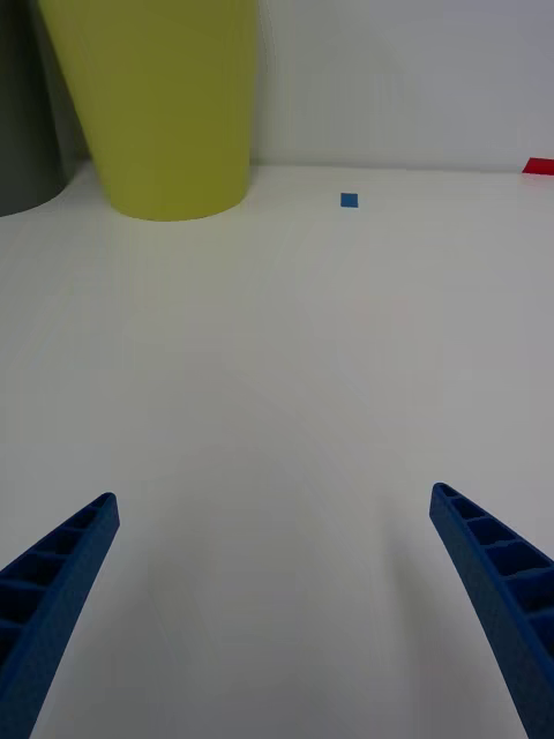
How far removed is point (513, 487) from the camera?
0.23 meters

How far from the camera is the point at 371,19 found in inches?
18.44

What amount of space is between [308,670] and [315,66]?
0.56 meters

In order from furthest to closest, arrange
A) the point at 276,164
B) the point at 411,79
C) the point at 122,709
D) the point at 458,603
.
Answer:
the point at 276,164 → the point at 411,79 → the point at 458,603 → the point at 122,709

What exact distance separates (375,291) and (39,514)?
277 millimetres

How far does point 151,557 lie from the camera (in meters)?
0.20

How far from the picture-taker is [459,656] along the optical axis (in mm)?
174

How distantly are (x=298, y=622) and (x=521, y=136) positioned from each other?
60.0 centimetres

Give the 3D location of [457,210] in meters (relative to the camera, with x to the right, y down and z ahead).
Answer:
(0.197, -0.173, 0.481)

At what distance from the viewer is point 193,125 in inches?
15.62

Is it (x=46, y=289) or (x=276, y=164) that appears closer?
(x=46, y=289)

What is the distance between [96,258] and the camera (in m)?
0.40

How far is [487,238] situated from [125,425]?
375 millimetres

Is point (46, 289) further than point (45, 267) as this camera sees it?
No

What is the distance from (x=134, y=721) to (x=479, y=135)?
63.5 centimetres

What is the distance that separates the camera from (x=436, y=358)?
0.30m

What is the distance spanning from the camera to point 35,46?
16.63 inches

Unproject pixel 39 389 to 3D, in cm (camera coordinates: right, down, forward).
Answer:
(-14.4, 1.0, 27.8)

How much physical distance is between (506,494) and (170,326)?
0.24 meters

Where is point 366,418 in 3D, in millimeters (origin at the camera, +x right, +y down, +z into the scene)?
(55, 27, 264)

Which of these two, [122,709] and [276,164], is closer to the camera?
[122,709]

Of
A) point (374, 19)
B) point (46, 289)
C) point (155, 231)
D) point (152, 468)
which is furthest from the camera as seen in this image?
point (374, 19)

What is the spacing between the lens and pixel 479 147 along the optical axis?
0.55 meters
